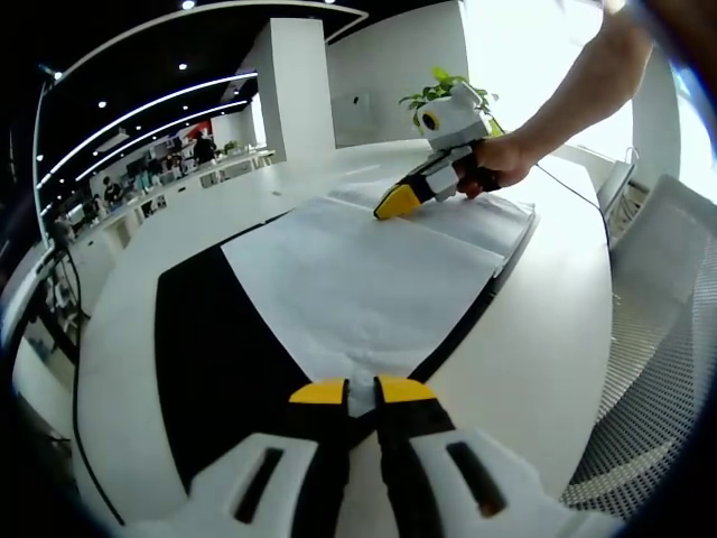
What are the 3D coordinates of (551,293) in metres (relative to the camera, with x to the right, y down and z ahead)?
(0.169, 0.022, 0.160)

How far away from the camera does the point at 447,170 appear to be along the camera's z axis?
22.9cm

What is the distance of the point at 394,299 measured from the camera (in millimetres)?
174

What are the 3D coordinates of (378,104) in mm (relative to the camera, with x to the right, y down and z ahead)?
(218, -2288, 2721)

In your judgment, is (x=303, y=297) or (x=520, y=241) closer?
(x=303, y=297)

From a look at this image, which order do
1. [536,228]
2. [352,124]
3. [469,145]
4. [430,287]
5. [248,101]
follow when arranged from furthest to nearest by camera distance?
[248,101] → [352,124] → [536,228] → [469,145] → [430,287]

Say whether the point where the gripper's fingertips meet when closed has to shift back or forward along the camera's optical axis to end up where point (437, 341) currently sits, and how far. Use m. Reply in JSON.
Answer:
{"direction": "forward", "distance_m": 0.025}

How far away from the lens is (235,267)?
0.794ft

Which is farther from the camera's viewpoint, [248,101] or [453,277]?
[248,101]

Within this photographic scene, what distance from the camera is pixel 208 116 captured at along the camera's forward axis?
4.52 meters

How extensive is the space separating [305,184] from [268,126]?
277.8 cm

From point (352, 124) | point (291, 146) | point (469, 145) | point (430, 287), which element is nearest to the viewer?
point (430, 287)

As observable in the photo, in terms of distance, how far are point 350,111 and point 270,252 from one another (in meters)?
3.57

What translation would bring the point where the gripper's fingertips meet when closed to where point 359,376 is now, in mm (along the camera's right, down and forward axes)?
(-5, 4, 11)

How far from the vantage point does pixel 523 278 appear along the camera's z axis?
0.18 meters

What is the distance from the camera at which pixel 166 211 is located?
63.4 cm

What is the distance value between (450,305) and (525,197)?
35.7cm

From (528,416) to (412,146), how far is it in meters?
1.15

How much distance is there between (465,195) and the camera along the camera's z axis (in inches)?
12.62

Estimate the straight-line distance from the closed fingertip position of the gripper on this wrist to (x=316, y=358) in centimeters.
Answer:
4.1

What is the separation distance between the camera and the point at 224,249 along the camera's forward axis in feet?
0.93

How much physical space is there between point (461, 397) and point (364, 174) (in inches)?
20.75

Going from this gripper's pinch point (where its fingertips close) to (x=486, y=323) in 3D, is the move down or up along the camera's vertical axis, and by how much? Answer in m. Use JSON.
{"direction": "up", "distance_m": 0.020}

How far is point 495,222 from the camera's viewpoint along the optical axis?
24.4cm

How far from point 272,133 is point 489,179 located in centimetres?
300.4

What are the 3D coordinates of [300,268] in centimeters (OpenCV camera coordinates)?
(-6.0, 0.0, 22.3)
